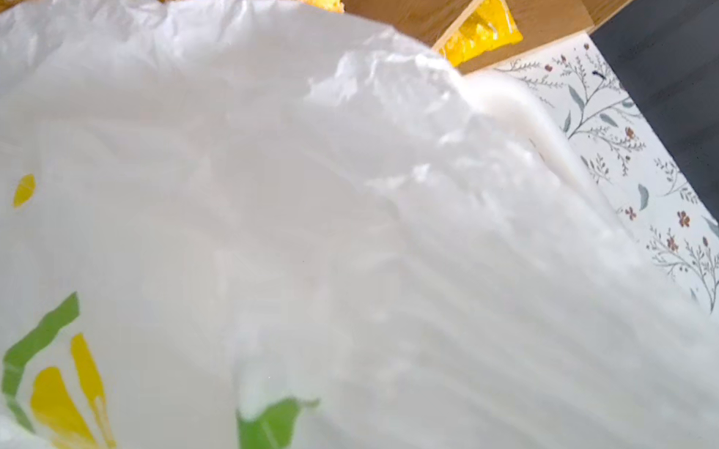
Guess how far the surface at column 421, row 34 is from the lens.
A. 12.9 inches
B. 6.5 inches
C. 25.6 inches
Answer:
A
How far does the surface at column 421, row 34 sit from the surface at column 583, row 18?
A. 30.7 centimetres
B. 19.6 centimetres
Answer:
A
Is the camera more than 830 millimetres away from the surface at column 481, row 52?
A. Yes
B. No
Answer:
B
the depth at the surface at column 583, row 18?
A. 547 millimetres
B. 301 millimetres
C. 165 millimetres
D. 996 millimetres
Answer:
A
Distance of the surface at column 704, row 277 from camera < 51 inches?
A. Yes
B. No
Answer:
A
